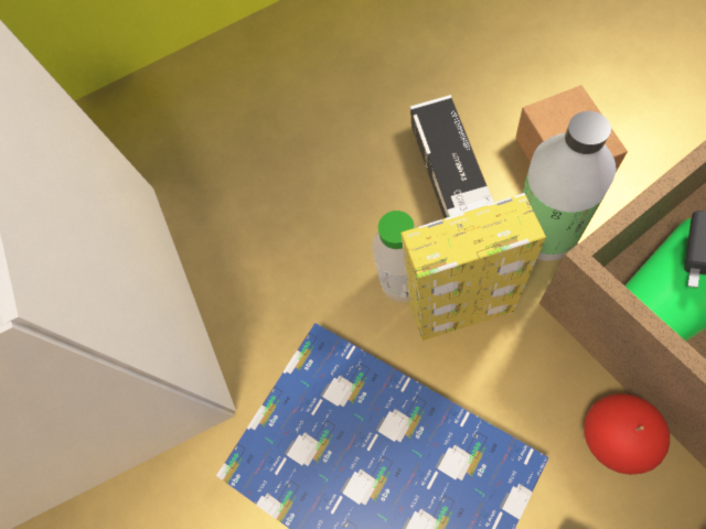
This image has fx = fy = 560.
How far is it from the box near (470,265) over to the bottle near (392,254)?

9.3 cm

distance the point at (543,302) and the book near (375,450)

21.2 cm

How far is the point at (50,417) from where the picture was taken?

35.8 cm

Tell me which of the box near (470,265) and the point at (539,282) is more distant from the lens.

the point at (539,282)

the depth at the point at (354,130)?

65.4 cm

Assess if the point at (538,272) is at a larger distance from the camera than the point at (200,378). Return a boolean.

true

